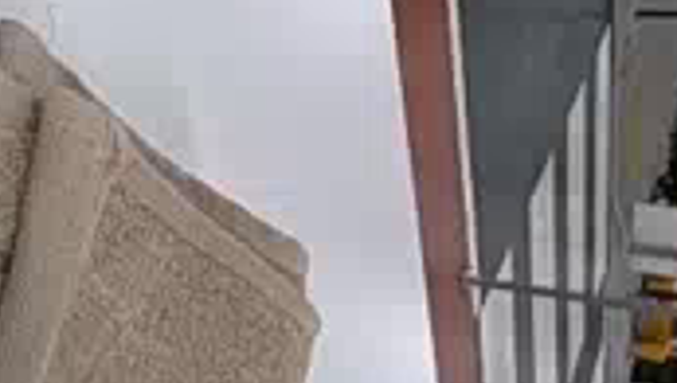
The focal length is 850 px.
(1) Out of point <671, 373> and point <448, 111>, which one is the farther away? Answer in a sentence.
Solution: Point <671, 373> lies farther out.
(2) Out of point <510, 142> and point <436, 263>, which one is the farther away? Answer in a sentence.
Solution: Point <510, 142> lies farther out.
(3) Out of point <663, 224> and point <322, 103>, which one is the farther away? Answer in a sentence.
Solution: Point <663, 224> lies farther out.
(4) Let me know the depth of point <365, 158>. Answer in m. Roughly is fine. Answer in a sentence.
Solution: Point <365, 158> sits about 0.5 metres away.
